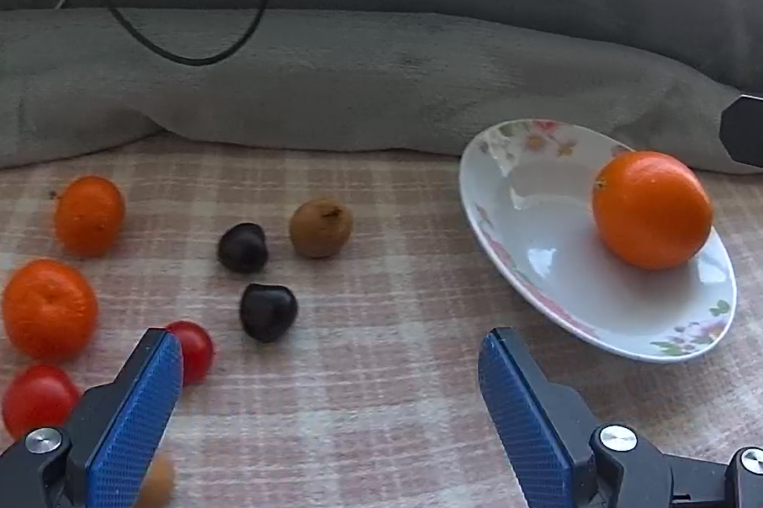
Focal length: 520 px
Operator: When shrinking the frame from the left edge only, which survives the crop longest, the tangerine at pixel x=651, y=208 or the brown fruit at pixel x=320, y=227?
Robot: The tangerine
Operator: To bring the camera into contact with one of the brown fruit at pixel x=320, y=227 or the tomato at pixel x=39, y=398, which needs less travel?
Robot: The tomato
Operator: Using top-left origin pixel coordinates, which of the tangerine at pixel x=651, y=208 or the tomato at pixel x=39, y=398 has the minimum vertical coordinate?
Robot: The tangerine
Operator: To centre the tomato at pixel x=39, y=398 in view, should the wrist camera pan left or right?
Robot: Left
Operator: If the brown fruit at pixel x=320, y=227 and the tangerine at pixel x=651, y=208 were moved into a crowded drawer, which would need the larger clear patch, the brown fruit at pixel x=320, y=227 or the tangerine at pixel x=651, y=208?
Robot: The tangerine
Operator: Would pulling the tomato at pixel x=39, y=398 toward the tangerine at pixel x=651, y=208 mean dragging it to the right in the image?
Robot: Yes
